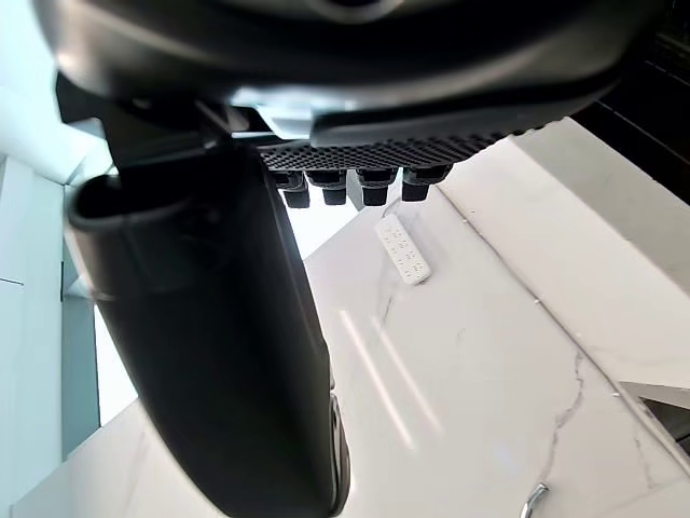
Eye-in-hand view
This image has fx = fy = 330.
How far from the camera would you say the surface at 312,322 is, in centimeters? 8.0
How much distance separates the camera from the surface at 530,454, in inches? 25.1
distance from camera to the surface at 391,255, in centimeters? 89.1
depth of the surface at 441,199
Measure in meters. 0.884
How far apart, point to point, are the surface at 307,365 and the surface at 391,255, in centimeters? 83.3
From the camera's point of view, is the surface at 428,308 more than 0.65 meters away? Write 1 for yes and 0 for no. 1
